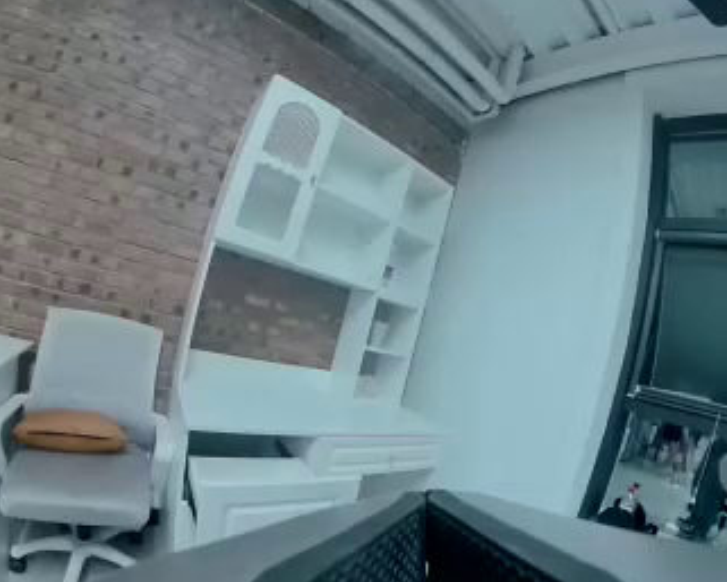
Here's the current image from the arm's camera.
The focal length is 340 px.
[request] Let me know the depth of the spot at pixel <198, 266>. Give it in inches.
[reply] 53.9
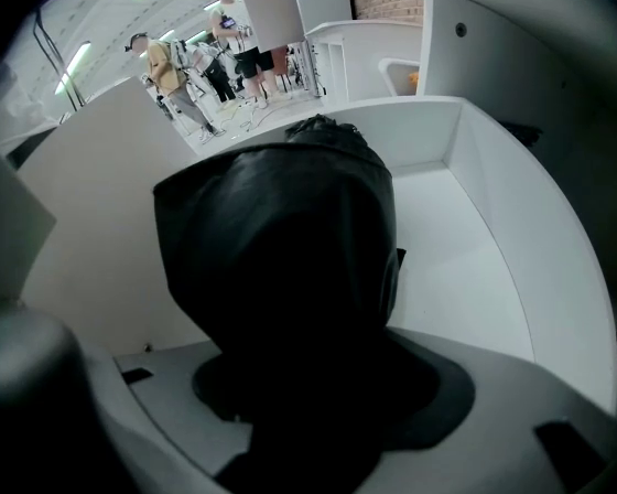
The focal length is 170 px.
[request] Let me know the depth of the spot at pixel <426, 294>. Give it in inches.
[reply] 4.5
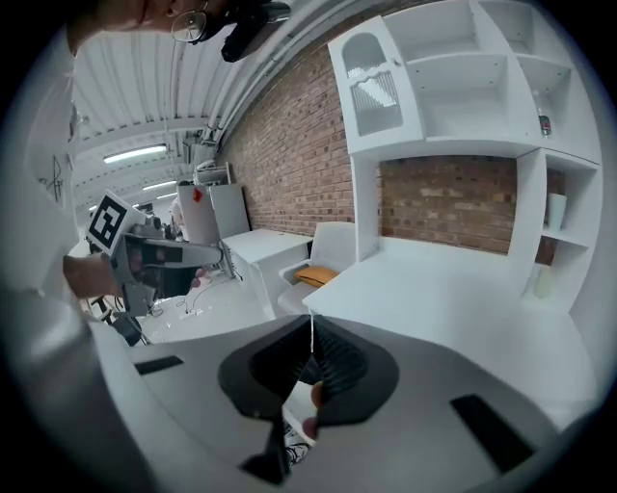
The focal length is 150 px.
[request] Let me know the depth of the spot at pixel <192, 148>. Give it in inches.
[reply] 88.0
